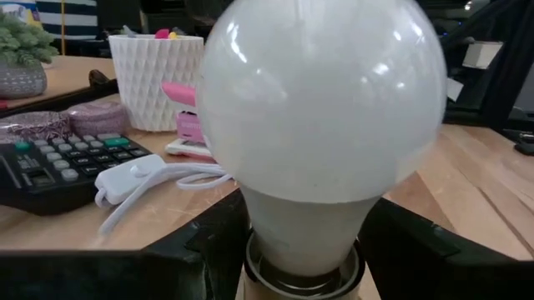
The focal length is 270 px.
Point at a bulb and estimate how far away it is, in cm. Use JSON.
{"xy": [321, 108], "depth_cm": 4.7}
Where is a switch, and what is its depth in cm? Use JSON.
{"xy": [133, 180], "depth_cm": 21.0}
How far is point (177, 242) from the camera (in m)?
0.06
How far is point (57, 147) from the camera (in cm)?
26.2
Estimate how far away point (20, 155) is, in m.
0.23
